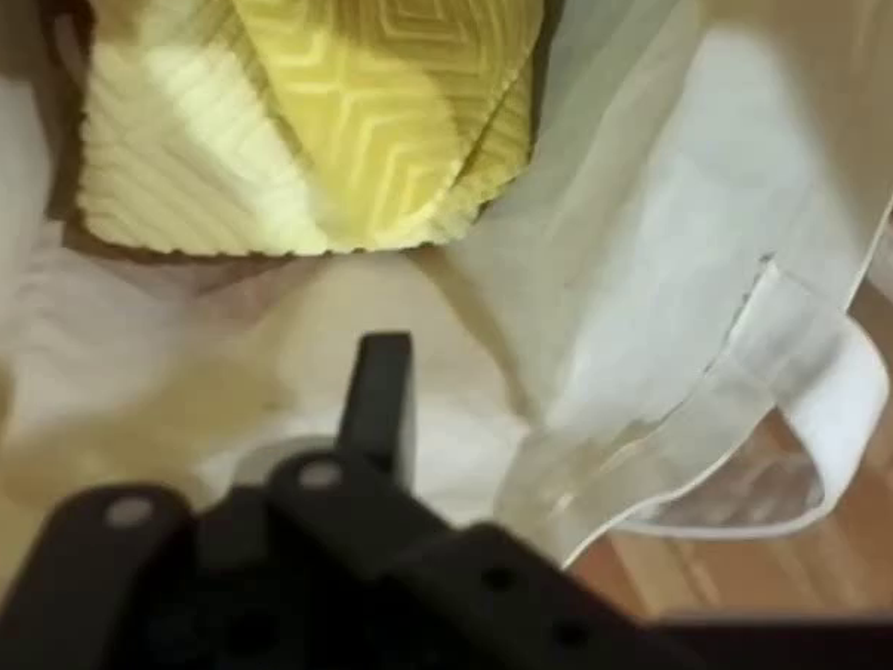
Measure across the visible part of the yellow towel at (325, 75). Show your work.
True span ≈ 17.5 cm
Opposite edges: (91, 70), (530, 81)
Span in the image = sqrt((530 - 91)^2 + (81 - 70)^2) = 439 px
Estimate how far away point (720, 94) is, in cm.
32.3
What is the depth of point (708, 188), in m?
0.328
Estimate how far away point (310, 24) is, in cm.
37.5
